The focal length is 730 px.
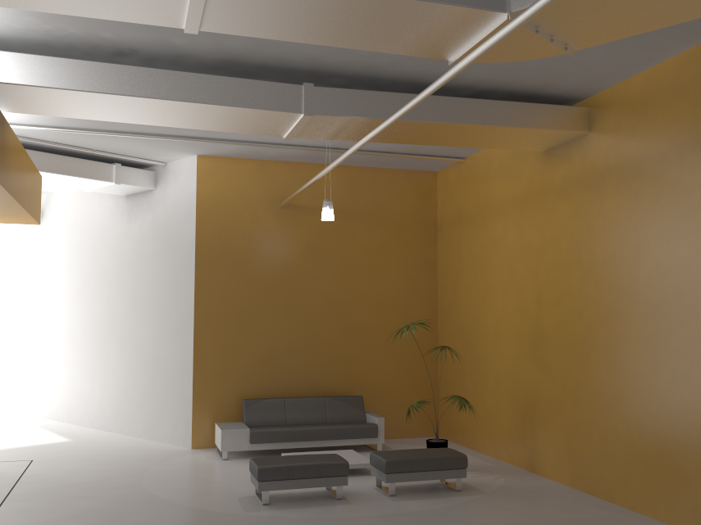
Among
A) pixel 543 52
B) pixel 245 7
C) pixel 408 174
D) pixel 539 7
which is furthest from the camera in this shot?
pixel 408 174

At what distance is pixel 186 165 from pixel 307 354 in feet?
11.6

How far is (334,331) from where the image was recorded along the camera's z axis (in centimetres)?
1176

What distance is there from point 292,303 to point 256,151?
2.45 m

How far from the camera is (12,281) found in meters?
15.8

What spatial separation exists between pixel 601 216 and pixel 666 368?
1.88 metres

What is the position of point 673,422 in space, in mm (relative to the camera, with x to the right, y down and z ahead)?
(3074, 1521, 6854)

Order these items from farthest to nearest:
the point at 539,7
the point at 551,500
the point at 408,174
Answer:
the point at 408,174 > the point at 551,500 > the point at 539,7

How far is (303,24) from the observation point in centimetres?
535

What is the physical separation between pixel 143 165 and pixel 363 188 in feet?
12.0

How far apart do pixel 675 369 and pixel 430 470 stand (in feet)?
9.40

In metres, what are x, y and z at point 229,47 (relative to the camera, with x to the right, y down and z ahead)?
(-1.14, -2.02, 6.87)

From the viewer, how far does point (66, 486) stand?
8547 millimetres

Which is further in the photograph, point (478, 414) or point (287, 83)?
point (478, 414)

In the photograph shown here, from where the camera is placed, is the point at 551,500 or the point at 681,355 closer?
the point at 681,355

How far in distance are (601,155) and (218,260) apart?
19.5ft

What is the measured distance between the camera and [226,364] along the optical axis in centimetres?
1122

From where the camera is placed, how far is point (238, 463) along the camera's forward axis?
9846 millimetres

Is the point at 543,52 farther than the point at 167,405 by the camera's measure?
No

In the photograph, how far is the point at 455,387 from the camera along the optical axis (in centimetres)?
1154

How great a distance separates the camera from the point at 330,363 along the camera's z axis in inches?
460

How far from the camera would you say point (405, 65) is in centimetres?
729

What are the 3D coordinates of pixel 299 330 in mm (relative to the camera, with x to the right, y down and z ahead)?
(-809, 1085, 11593)
